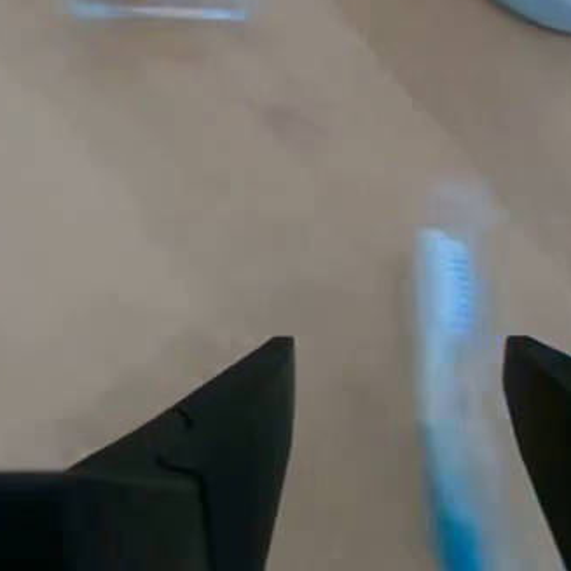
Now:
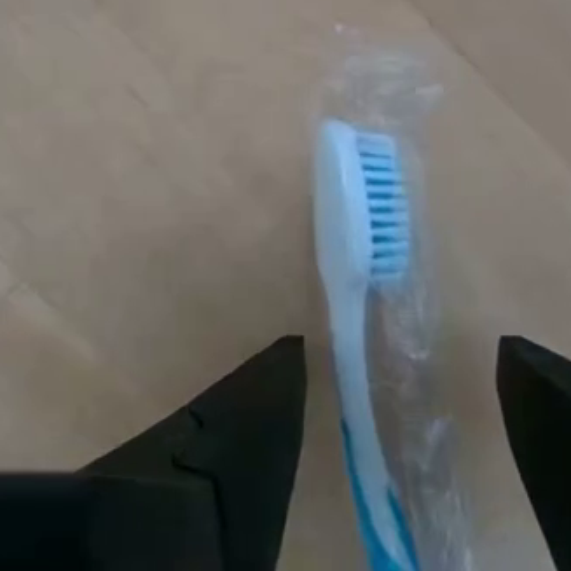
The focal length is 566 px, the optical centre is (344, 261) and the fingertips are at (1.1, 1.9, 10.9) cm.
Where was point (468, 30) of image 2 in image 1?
[511, 186]
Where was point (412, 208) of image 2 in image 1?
[477, 290]
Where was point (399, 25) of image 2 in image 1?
[468, 178]
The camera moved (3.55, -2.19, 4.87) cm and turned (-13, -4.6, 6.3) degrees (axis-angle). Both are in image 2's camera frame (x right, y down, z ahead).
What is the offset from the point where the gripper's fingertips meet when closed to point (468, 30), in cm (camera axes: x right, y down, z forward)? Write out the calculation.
Same point in image 1: (511, 186)
Lens distortion: small
With the camera's turn undone = (511, 186) rotated by (13, 4.6, -6.3) degrees = (557, 22)
Parallax in x = 557 − 468 = 89 px
Pixels from centre = 557 − 344 = 213 px
Depth = (focal length × move right − pixels from centre × move ahead) / parallax = (566 × 3.55 − 213 × 4.87) / 89 = (2009.3 − 1037.31) / 89 = 971.99 / 89 = 10.9 cm
Right of the camera = (x − centre x) × depth / focal length = (468 − 344) × 10.9 / 566 = 2.4 cm
Down from the camera = (y − centre y) × depth / focal length = (30 − 261) × 10.9 / 566 = -4.4 cm
Offset = (right, down, depth) − fingertips = (2.4, -4.4, 10.9) − (1.1, 1.9, 10.9) = (1.3, -6.3, 0.0) cm
Between the fingers? no
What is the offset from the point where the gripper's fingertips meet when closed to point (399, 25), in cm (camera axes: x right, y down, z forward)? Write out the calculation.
Same point in image 1: (468, 178)
Lens distortion: small
With the camera's turn undone = (468, 178) rotated by (13, 4.6, -6.3) degrees = (508, 19)
Parallax in x = 508 − 399 = 109 px
Pixels from centre = 508 − 344 = 164 px
Depth = (focal length × move right − pixels from centre × move ahead) / parallax = (566 × 3.55 − 164 × 4.87) / 109 = (2009.3 − 798.68) / 109 = 1210.62 / 109 = 11.1 cm
Right of the camera = (x − centre x) × depth / focal length = (399 − 344) × 11.1 / 566 = 1.1 cm
Down from the camera = (y − centre y) × depth / focal length = (25 − 261) × 11.1 / 566 = -4.6 cm
Offset = (right, down, depth) − fingertips = (1.1, -4.6, 11.1) − (1.1, 1.9, 10.9) = (0.0, -6.5, 0.2) cm
Between the fingers? no
